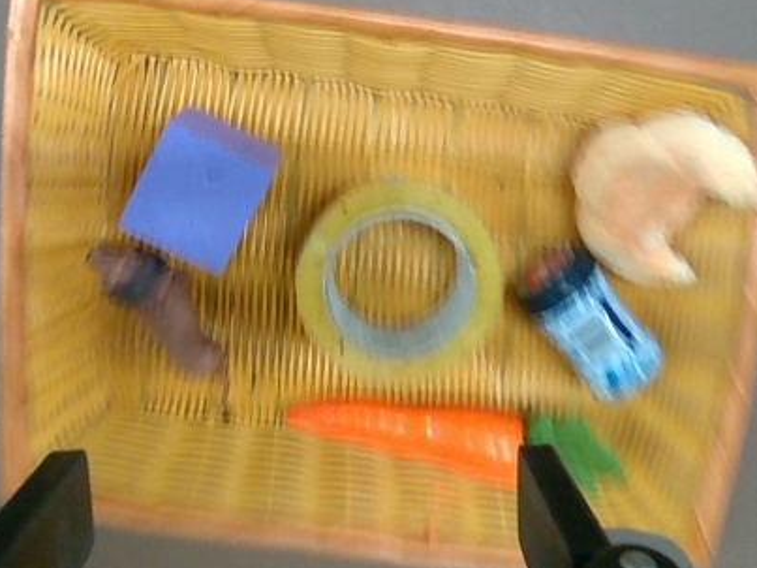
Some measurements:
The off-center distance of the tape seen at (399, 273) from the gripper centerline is 4 centimeters right.
